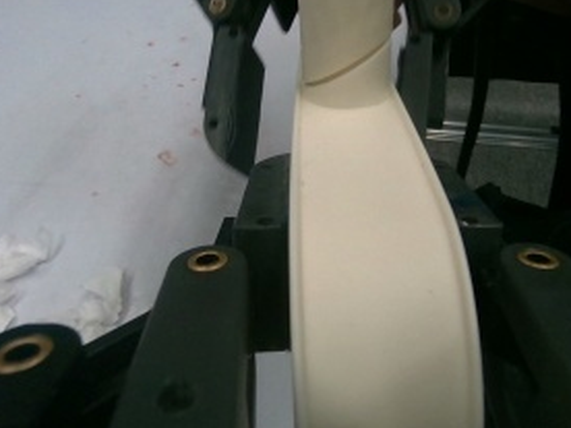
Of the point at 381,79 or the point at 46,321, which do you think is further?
the point at 46,321

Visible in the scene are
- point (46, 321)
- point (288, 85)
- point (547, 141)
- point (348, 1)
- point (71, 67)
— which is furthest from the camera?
point (547, 141)

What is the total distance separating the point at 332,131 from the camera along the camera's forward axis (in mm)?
95

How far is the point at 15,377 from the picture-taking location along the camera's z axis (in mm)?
59

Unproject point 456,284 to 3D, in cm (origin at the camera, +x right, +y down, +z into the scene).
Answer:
(2.7, 1.1, 6.9)

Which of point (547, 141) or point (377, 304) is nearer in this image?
point (377, 304)

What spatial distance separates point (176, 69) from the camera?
35.0cm

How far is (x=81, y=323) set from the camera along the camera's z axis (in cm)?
21.9

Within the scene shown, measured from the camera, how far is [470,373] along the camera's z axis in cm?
6.4

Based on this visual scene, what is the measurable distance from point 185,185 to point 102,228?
5.1cm

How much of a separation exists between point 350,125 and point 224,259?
4.1 cm

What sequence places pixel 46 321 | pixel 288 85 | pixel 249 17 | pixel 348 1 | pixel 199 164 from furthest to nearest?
1. pixel 288 85
2. pixel 199 164
3. pixel 46 321
4. pixel 249 17
5. pixel 348 1

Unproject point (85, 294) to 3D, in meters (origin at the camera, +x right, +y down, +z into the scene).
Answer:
(-0.098, 0.040, 0.229)

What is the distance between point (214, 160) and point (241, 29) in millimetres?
141

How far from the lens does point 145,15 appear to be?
40.4 centimetres

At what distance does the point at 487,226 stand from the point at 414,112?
0.063 m

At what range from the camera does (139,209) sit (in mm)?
263

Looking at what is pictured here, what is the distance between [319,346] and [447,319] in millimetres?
20

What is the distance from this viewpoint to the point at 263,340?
0.083m

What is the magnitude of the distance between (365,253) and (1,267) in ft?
0.768

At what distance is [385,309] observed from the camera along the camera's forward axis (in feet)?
0.221

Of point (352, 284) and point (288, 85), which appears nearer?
point (352, 284)

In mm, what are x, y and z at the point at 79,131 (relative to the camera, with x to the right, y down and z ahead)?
(-135, -55, 309)
